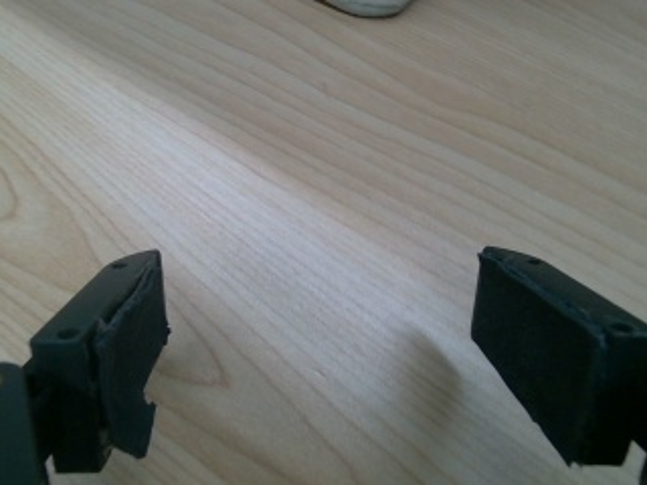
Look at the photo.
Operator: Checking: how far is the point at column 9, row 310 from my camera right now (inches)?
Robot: 4.0 inches.
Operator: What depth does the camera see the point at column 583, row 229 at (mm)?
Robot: 143 millimeters.
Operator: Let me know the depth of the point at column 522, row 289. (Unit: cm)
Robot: 8.1 centimeters.
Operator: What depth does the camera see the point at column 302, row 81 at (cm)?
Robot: 15.9 centimeters.
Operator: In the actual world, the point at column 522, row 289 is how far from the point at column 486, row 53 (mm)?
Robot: 135 millimeters.
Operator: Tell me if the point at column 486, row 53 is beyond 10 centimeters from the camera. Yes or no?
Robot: Yes.
